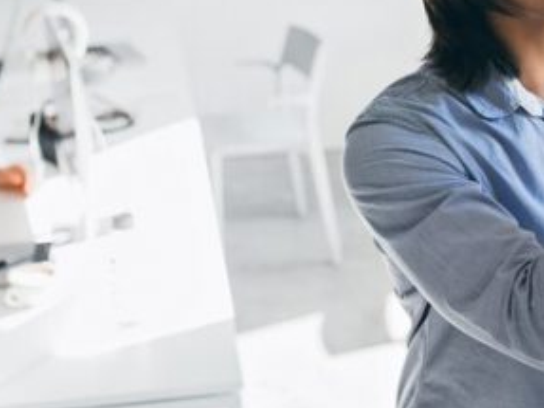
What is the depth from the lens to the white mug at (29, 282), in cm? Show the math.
Edges: (6, 280), (54, 280)
True size parallel to the image plane ~ 8.0 cm
Size in the image = 54 - 6 = 48 px
Focal length ~ 1250 px
Depth = focal length * true size / size in the image = 1250 * 8.0 / 48 = 208.3 cm
